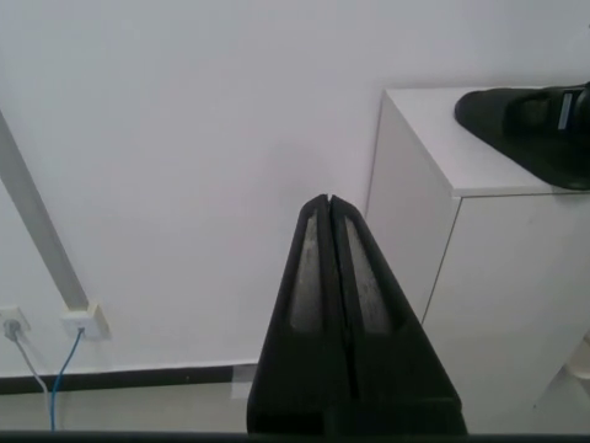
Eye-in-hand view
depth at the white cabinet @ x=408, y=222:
0.50 m
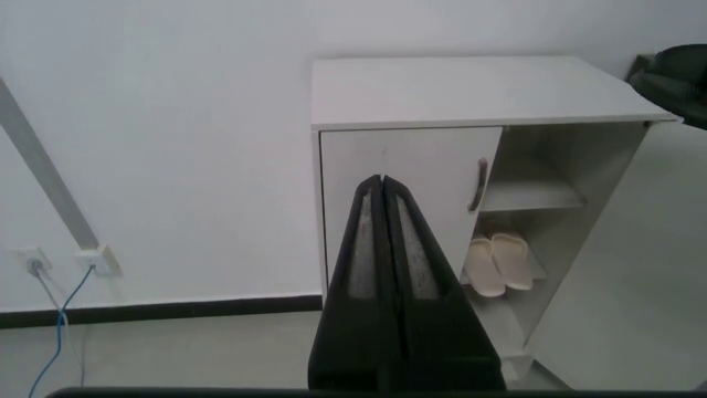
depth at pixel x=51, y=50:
0.61 m
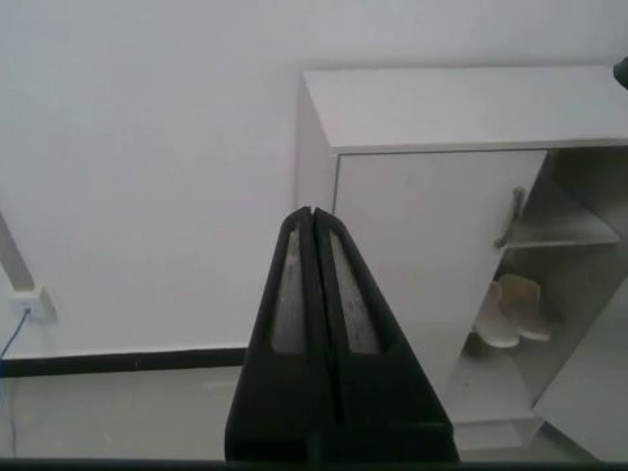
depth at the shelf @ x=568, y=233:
0.72 m
